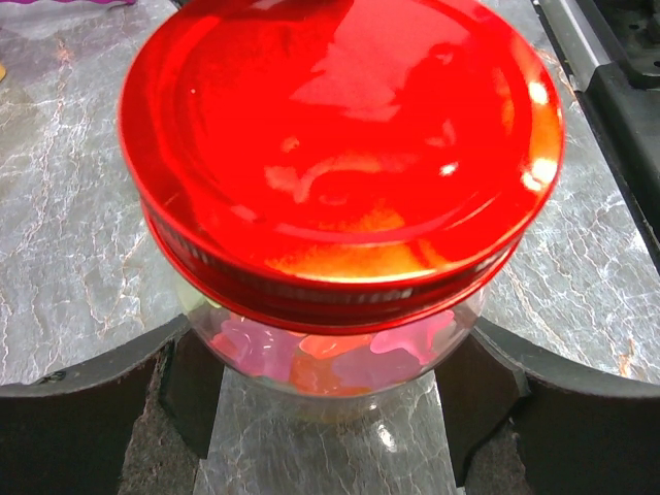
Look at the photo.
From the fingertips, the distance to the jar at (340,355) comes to 0.07m.
